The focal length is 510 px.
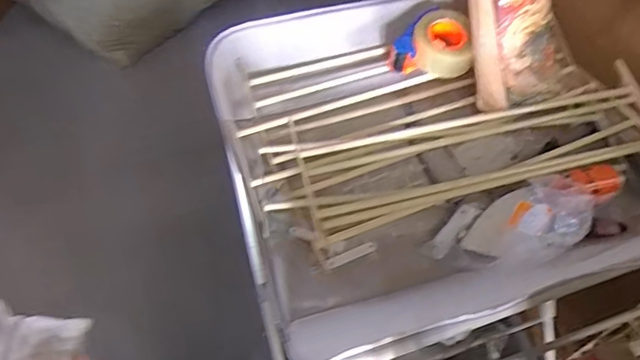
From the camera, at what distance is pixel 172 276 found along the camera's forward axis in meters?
2.400

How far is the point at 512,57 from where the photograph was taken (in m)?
0.899

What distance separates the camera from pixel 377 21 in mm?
1009

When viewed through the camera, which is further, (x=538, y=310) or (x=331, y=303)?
(x=538, y=310)

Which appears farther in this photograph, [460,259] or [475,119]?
[475,119]

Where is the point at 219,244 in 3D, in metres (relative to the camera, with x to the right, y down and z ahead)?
(-0.462, 0.295, 2.352)

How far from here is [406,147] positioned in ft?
3.066

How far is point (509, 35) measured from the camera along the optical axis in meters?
0.888

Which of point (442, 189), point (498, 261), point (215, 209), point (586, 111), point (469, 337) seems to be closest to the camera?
point (498, 261)

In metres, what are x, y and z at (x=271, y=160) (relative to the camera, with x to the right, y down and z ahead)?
(-0.089, -0.035, 0.927)

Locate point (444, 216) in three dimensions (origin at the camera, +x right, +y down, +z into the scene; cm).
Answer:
(21.4, 6.3, 87.8)

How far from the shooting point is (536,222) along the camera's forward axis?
2.621 feet

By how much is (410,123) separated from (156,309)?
1.853 m

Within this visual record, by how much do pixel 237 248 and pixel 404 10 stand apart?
1.623 metres

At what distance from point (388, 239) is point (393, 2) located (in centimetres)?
48.6

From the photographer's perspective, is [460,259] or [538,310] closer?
[460,259]

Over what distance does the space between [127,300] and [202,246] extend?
1.488ft

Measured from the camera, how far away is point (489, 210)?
2.838 ft

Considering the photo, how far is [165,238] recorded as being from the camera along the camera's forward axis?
240.6cm

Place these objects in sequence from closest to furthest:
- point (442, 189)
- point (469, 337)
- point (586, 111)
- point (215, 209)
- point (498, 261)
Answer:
point (498, 261)
point (442, 189)
point (586, 111)
point (469, 337)
point (215, 209)

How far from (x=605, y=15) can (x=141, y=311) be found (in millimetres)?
2174

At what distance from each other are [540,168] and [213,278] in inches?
70.89

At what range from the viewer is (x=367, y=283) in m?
0.812
